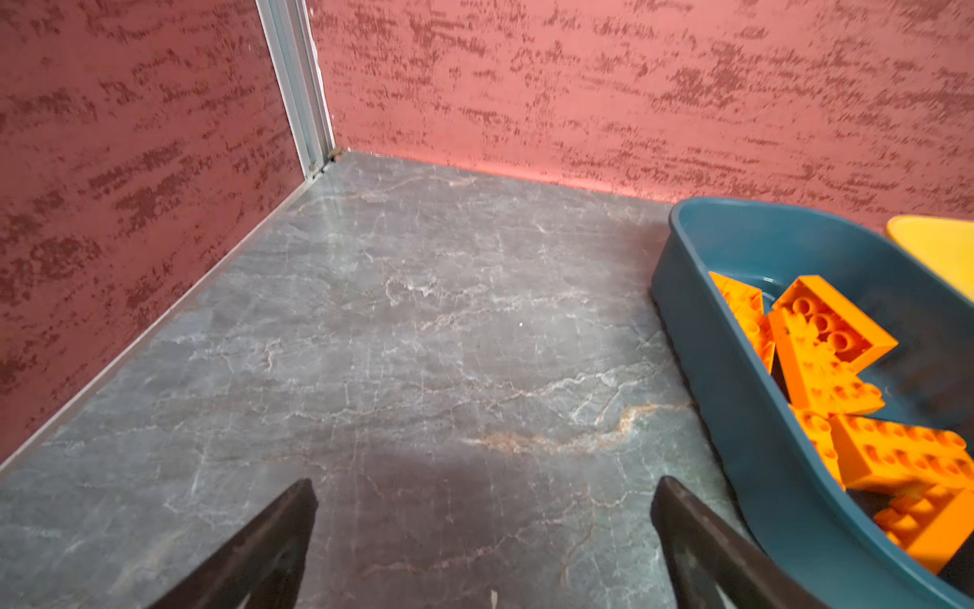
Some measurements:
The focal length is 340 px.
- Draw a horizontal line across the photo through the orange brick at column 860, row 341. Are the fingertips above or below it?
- below
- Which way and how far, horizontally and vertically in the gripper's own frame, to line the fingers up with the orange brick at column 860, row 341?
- 25.2 cm right, then 3.6 cm down
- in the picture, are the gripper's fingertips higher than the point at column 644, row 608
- yes
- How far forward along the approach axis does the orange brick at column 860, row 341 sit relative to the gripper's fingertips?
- roughly 12.7 cm
